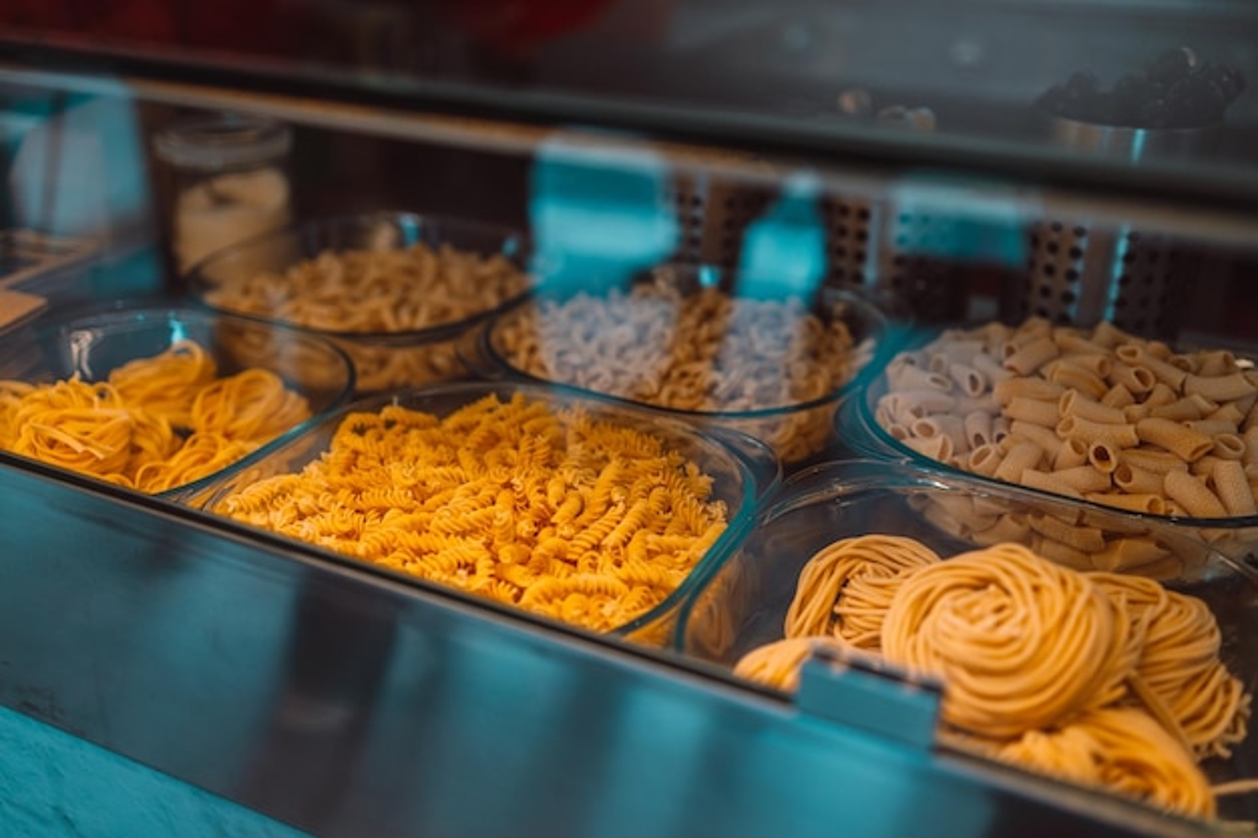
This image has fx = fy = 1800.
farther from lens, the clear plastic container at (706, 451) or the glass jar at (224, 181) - The glass jar
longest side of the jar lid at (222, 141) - 0.089 m
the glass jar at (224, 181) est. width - 0.097 m
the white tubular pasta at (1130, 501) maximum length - 0.038 m
